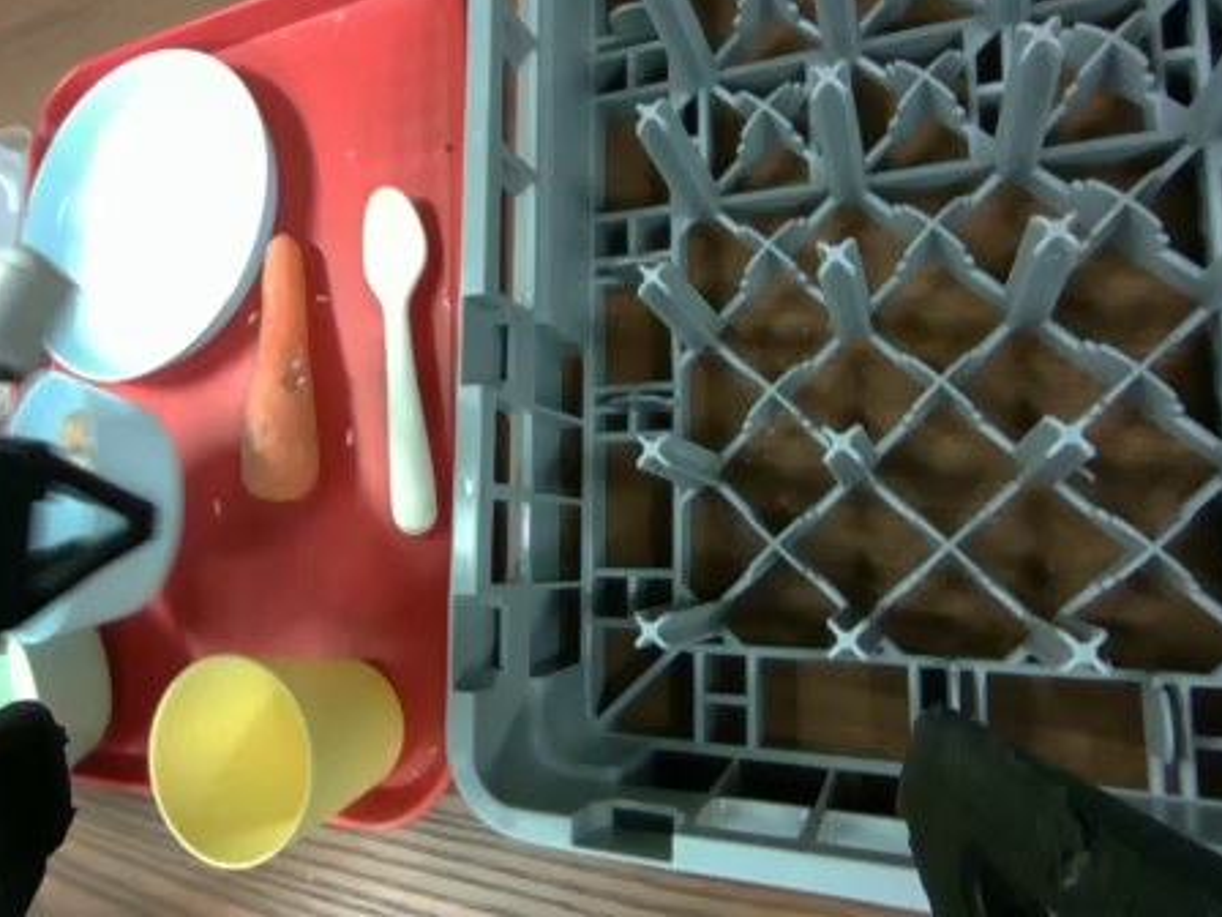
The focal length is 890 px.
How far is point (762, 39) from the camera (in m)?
0.343
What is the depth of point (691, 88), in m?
0.348
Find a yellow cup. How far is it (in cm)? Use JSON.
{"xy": [274, 749], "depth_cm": 37.7}
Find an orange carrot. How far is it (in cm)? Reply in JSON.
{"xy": [279, 369], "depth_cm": 40.7}
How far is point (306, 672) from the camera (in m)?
0.338
